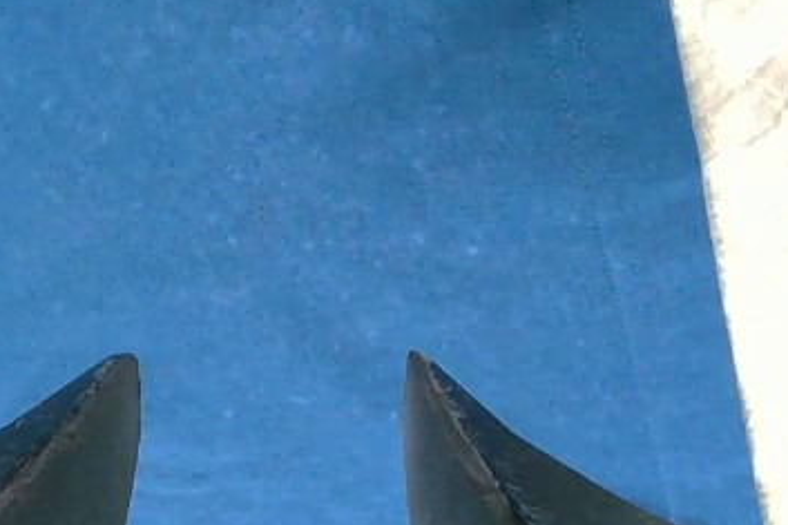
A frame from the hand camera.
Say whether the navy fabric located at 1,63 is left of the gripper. yep
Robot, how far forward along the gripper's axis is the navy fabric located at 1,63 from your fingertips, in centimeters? Estimated 8.7cm.
